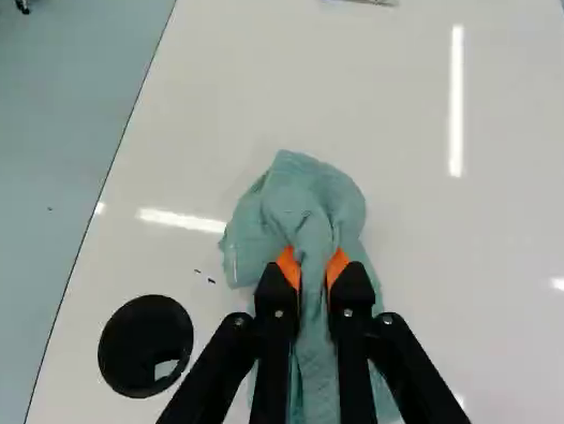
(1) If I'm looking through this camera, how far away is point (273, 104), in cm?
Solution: around 32.9 cm
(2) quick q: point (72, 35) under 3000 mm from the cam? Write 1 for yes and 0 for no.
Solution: 1
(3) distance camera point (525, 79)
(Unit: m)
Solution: around 0.310 m
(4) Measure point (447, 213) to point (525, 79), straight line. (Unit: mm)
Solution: around 240 mm
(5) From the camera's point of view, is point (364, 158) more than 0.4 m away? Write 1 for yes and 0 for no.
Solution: 0
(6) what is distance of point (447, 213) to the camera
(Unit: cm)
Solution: around 26.9 cm
